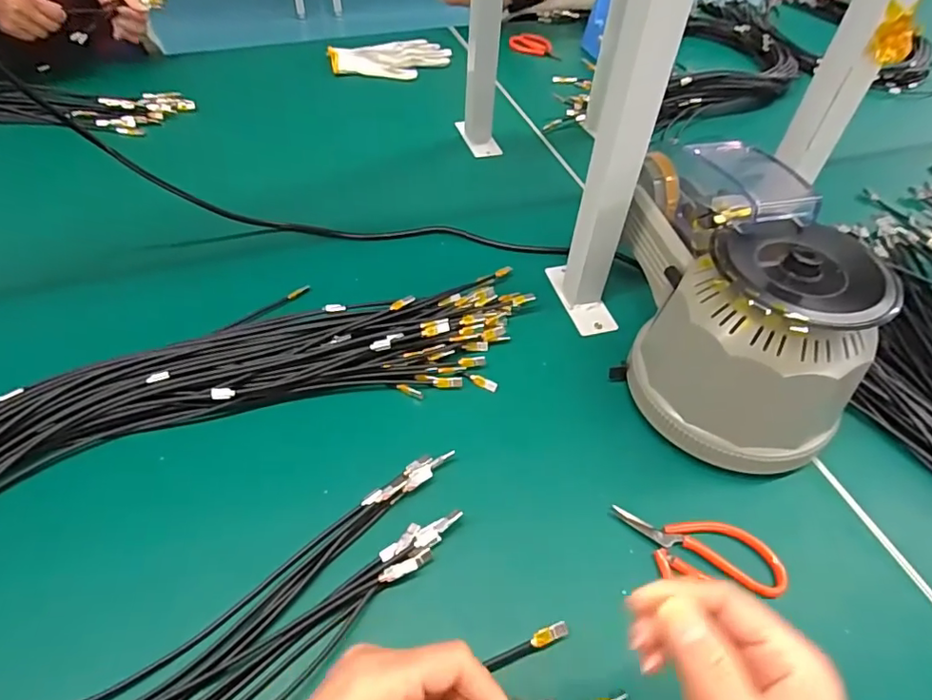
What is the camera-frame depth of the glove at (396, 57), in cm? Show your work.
Opposite edges: (330, 66), (451, 56)
True size parallel to the image plane ≈ 20.5 cm
Size in the image = √((451 - 330)² + (66 - 56)²) = 121 px
Focal length ≈ 540 px
Depth = focal length · true size / size in the image = 540 · 20.5 / 121 = 91.5 cm
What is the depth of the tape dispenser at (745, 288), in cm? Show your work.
Opposite edges: (741, 141), (741, 473)
True size parallel to the image plane ≈ 27.2 cm
Size in the image = 473 - 141 = 332 px
Depth = focal length · true size / size in the image = 540 · 27.2 / 332 = 44.2 cm
